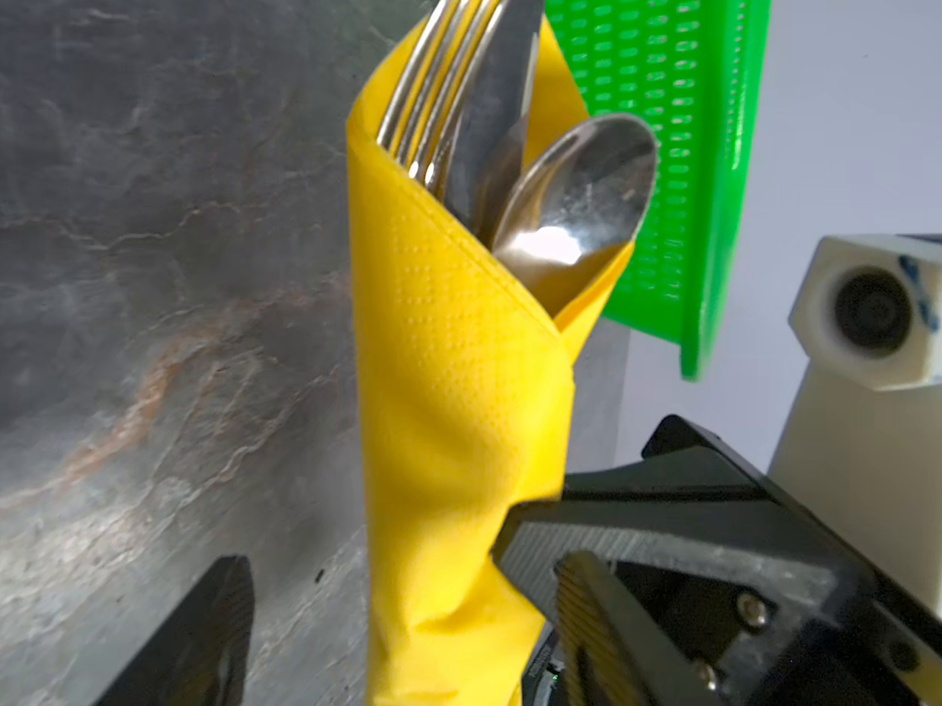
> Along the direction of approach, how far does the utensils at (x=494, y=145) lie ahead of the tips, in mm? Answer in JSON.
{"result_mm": 40}
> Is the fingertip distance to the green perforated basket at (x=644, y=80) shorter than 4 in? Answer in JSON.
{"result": false}
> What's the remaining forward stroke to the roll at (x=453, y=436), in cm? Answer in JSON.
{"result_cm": 1.6}
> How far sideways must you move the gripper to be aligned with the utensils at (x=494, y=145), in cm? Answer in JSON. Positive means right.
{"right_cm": 2.0}
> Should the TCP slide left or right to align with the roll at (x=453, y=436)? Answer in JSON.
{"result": "right"}
